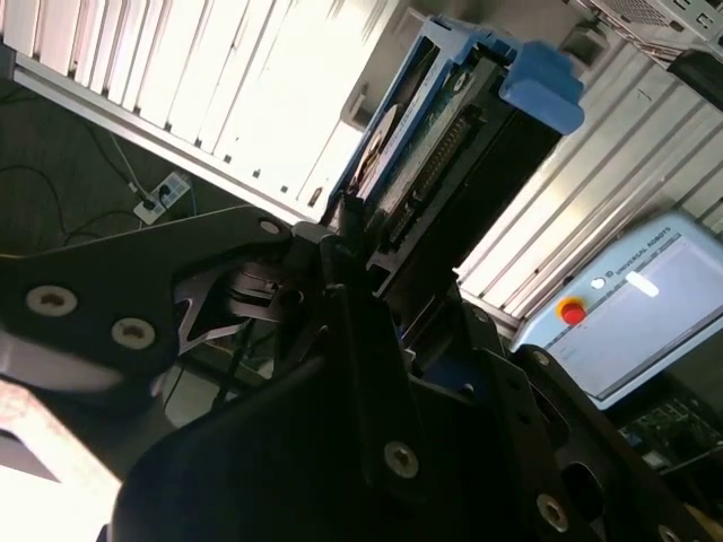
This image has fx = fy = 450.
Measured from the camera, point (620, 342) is 0.64 meters away.
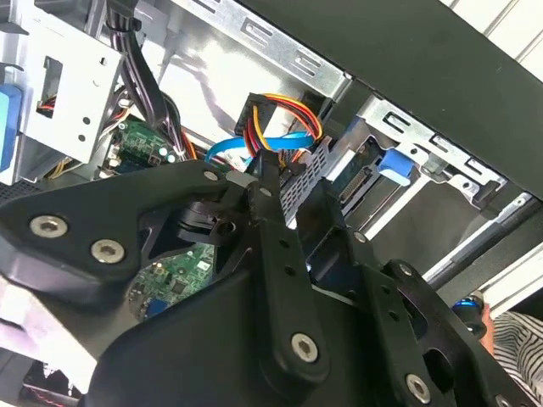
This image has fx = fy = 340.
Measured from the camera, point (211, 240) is 0.11 meters away.
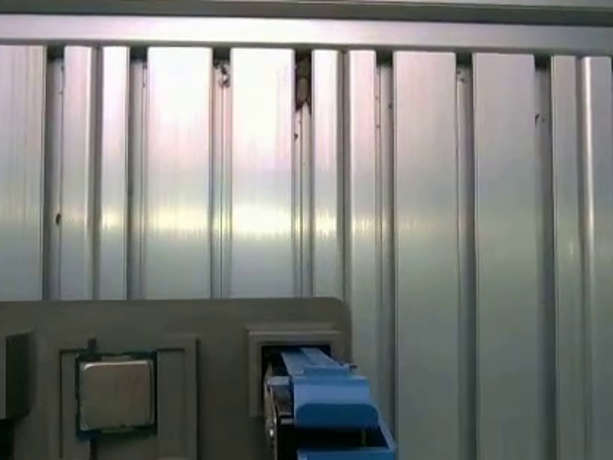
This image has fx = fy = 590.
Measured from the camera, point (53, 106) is 0.28 meters away.
